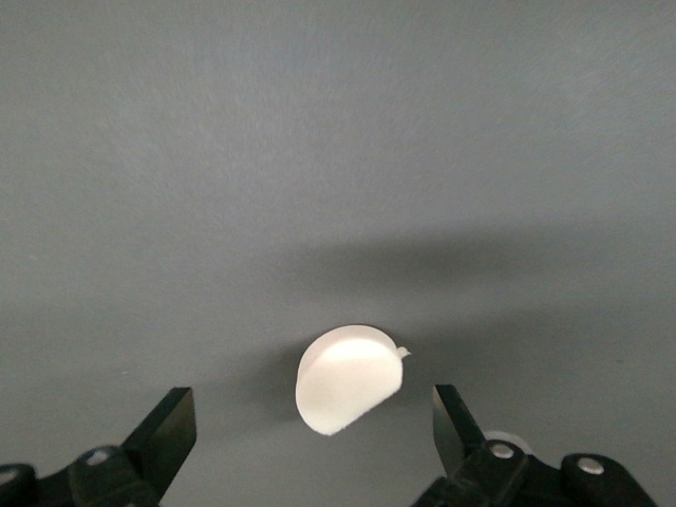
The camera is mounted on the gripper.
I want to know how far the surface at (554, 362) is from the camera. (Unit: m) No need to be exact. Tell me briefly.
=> I'd estimate 0.25 meters.
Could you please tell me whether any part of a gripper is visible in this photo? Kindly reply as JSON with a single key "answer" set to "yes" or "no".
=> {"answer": "yes"}
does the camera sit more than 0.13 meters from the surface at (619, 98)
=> yes
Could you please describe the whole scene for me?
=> A pale, rounded object with one straight edge and a small nub on its side lies on a plain grey surface. Two black gripper fingers with metal screws reach in from the bottom corners, and a small part of another whitish object shows behind the right one. Soft dark shadows fall across the surface around the pale object and to its right.
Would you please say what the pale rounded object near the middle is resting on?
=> It is resting on a plain grey surface.
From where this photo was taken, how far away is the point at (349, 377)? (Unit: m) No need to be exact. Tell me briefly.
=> The depth is 0.23 meters.
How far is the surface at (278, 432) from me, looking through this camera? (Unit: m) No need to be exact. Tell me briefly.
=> The surface at (278, 432) sits about 0.26 meters away.
